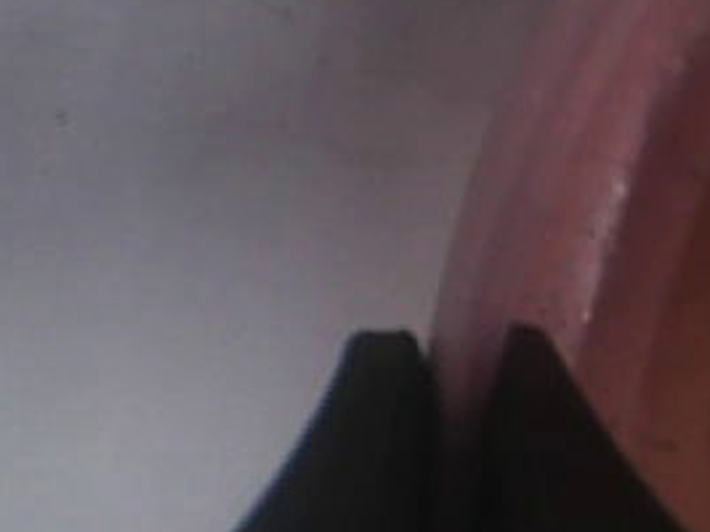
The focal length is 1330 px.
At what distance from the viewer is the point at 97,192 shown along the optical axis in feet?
0.556

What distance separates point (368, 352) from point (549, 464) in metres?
0.023

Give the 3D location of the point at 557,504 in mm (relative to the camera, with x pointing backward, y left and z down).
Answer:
(-89, -13, 15)

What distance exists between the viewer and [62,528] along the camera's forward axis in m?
0.189

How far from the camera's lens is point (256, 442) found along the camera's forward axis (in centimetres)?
19.0

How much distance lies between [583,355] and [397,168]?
5.2cm

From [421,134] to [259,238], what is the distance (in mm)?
25

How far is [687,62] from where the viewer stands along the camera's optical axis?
0.126 m

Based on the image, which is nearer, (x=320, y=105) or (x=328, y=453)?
(x=328, y=453)

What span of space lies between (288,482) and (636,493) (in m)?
0.023

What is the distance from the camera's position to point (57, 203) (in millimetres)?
169

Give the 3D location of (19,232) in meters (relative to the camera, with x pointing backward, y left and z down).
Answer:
(-0.170, 0.042, -0.004)

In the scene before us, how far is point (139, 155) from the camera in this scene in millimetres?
169

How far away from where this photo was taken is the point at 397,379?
0.107 metres

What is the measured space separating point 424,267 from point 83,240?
0.046 meters

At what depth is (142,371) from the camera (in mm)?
182

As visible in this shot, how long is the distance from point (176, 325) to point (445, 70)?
4.9 cm

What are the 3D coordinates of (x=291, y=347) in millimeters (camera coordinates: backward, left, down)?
(-185, 9, 11)

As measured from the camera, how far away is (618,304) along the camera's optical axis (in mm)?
133

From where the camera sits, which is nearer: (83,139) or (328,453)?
(328,453)
